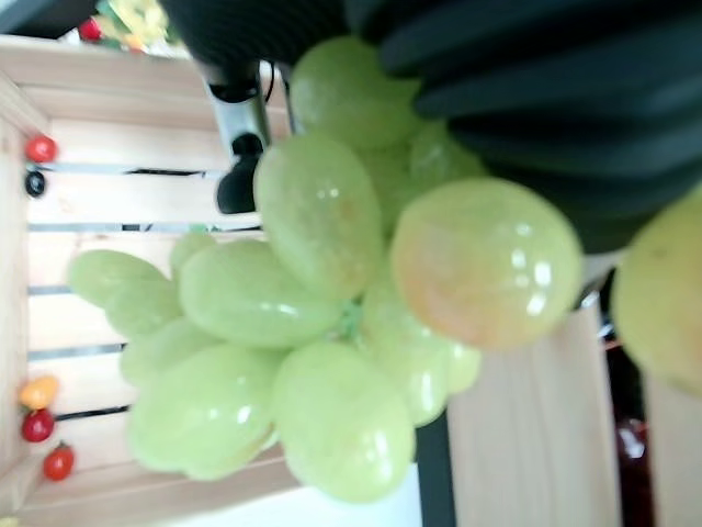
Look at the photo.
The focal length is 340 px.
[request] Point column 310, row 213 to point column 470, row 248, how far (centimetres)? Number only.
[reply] 3.0
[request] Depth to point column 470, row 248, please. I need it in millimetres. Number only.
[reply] 51
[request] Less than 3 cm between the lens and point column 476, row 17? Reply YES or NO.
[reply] NO.
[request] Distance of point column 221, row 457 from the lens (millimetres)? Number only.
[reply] 67
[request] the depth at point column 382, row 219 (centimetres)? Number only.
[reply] 6.8
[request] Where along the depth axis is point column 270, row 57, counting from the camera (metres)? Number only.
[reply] 0.078
